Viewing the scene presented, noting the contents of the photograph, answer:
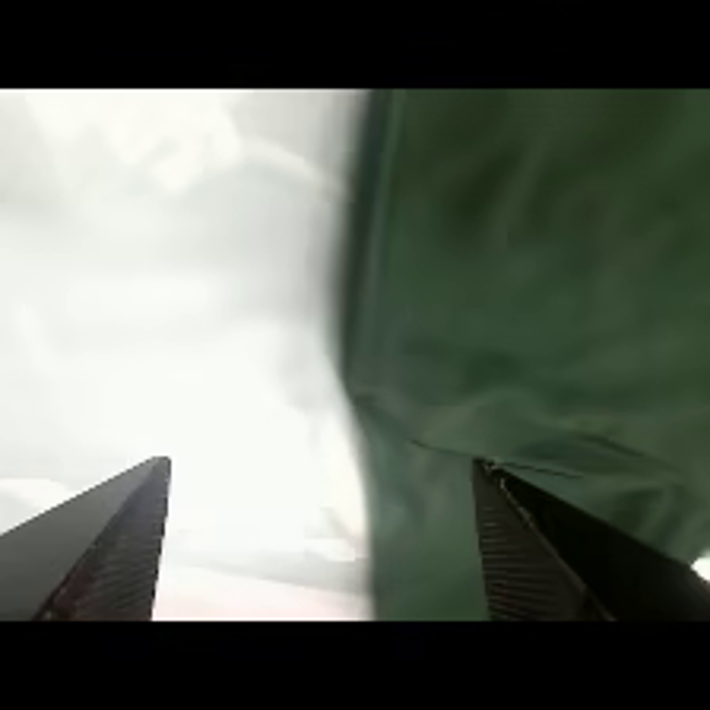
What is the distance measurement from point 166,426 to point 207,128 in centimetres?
9.2

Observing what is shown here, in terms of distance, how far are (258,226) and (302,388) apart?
0.059 meters

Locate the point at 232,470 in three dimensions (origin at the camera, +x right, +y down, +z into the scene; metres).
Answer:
(-0.032, 0.034, 0.253)

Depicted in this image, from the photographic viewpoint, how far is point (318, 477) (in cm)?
26.8

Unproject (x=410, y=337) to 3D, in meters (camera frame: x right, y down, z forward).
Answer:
(0.025, -0.010, 0.244)

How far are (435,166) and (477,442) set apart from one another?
0.375ft

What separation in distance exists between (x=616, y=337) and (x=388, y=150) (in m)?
0.124

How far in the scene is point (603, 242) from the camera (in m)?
0.252

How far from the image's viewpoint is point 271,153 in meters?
0.198

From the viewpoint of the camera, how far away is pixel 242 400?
0.237 meters

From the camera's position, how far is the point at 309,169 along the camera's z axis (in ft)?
0.668

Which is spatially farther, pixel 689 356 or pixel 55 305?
pixel 689 356

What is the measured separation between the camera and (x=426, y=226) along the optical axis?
8.79 inches

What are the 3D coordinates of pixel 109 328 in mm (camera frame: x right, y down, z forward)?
(-61, -11, 208)

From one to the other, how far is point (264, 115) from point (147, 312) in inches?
2.43

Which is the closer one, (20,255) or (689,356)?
(20,255)

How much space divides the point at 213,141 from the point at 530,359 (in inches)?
5.46

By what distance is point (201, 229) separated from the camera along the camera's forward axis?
0.202 meters

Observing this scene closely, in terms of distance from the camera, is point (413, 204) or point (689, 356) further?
point (689, 356)

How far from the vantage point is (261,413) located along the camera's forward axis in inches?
9.57

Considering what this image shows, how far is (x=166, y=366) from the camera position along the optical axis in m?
0.221
